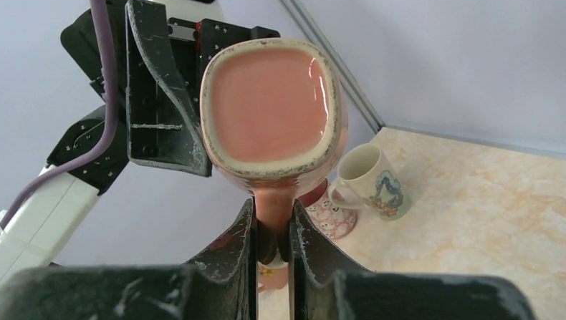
Input: Hey, which is nearer the camera, the spot at pixel (409, 44) or the spot at pixel (274, 172)?
Output: The spot at pixel (274, 172)
Input: What's the camera's distance to the spot at pixel (429, 89)? Give it in centimeters.
Output: 62.0 cm
Input: Please report the distance between the lens and the spot at pixel (463, 269). Give it in centimeters.
Output: 45.0 cm
Input: Does the camera see the spot at pixel (547, 23) at a greater distance than the spot at pixel (314, 121)? Return a boolean.
Output: True
Input: What's the distance from my viewpoint to the spot at pixel (491, 88)? Give it in centimeters.
Output: 50.2 cm
Input: I'd like to know the distance between the spot at pixel (429, 89) and the spot at pixel (463, 269). Give it in centimeters.
Output: 34.9 cm
Input: How far from the spot at pixel (274, 172) is the spot at pixel (547, 23)? Give it in centimeters.
Output: 45.5 cm
Input: How far apart are the spot at pixel (409, 44) and the spot at pixel (314, 121) in real space, point to point? Give it in centimeters.
Output: 56.1 cm
